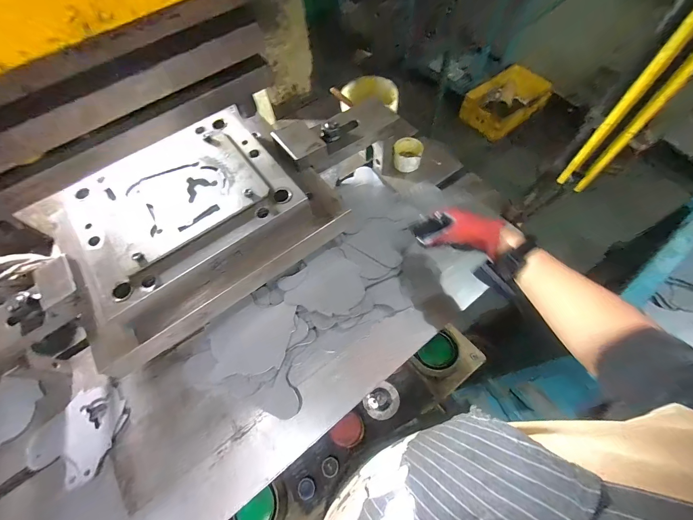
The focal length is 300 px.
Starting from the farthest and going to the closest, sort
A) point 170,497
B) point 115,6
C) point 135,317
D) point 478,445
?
point 170,497
point 135,317
point 478,445
point 115,6

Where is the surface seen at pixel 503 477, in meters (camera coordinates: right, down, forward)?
(0.100, 0.139, 0.194)

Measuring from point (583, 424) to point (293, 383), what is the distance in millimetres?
417

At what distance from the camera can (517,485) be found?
0.608 feet

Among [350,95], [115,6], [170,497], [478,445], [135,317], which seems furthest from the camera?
[350,95]

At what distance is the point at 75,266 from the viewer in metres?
0.488

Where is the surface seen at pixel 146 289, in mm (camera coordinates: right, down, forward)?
(-278, 40, 419)

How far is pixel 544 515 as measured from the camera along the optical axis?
0.167 meters

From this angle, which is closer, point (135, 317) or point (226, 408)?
point (135, 317)

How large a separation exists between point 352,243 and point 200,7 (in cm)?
43.0

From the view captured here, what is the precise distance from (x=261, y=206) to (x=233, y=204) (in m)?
0.042

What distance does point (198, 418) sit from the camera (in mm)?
524

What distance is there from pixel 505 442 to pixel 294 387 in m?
0.384

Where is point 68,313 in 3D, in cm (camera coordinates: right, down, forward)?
(-43.1, 8.3, 46.8)

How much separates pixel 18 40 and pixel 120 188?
1.454ft

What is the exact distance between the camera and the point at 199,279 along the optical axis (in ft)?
1.484

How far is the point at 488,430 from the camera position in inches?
8.83

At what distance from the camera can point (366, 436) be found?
0.558 m

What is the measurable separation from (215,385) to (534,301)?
53.9 cm

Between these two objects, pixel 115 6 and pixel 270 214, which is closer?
pixel 115 6

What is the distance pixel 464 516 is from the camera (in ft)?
0.638

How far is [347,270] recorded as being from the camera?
0.566m

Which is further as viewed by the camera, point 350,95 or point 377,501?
point 350,95
